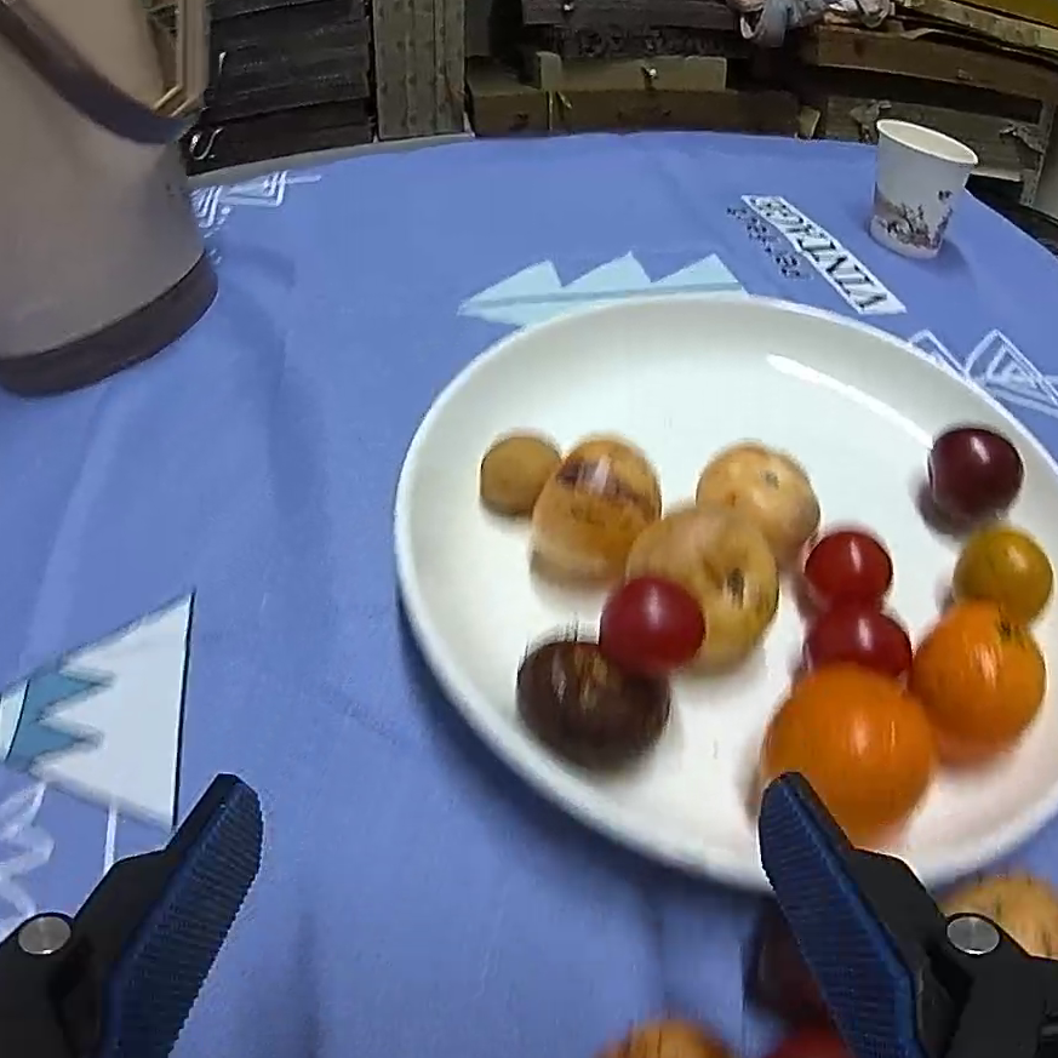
Which way must the camera pan, left or right, for the beige thermos jug near (40, 95) to arrive at the middle of the frame?
(A) left
(B) right
(A) left
If the arm must grab whichever item is horizontally nearer the right edge of the image, which does it take, the beige thermos jug near (40, 95) or the orange tomato near (848, 730)?
(A) the beige thermos jug
(B) the orange tomato
(B) the orange tomato
Would a block dropped immediately to the image-right of the dark red tomato near (653, 619) crowd the space between the dark red tomato near (653, 619) and the paper cup near (922, 166)?
(A) yes
(B) no
(A) yes
Which way should the paper cup near (922, 166) be pushed to move it toward the middle of the photo, right or left?
(A) right
(B) left
(B) left
Suppose a cable pulls the paper cup near (922, 166) and the orange tomato near (848, 730) toward the lens at the same speed. Does the paper cup near (922, 166) arrive first?
(A) no
(B) yes
(A) no
